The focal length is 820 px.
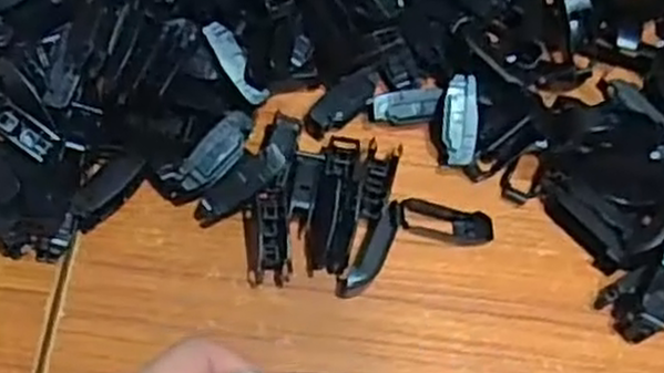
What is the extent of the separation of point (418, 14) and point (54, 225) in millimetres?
239

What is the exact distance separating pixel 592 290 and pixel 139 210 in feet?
0.781

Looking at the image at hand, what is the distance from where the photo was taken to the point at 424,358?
0.404 m

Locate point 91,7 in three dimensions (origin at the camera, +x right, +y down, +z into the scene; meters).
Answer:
(-0.123, -0.091, 0.414)

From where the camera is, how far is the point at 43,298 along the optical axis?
388 millimetres

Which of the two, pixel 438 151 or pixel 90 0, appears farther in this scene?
pixel 438 151

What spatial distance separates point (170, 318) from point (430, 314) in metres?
0.130

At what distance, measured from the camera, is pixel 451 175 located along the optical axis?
1.507ft

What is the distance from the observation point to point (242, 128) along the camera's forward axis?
16.41 inches

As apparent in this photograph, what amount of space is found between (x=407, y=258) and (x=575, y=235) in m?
0.094

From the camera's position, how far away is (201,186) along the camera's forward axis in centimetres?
40.8

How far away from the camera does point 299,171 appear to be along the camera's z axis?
43.1 centimetres

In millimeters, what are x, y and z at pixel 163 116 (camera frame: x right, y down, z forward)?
(-85, -35, 410)

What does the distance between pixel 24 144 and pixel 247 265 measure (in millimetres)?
130

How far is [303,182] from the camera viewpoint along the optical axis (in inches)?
16.83

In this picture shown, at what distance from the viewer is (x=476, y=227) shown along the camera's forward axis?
0.438m

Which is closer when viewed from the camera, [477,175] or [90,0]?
[90,0]

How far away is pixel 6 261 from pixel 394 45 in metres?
0.242

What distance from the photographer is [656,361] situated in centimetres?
41.9

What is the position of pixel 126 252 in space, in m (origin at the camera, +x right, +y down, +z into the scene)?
(-0.104, 0.034, 0.408)
